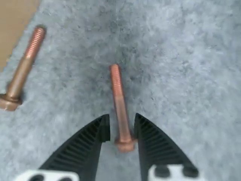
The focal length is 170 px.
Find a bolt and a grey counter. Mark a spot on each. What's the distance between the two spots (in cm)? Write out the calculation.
Bolt: at (118, 100), depth ≈ 14.6 cm
Grey counter: at (181, 56), depth ≈ 15.0 cm
Offset in the image plane ≈ 6.7 cm
Depth offset = 15.0 - 14.6 = 0.4 cm
Straight-line distance = √(offset in the image plane² + depth offset²) = √(6.7² + 0.4²) = 6.7 cm
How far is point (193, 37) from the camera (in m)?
0.15
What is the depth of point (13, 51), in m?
0.15
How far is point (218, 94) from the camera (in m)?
0.15
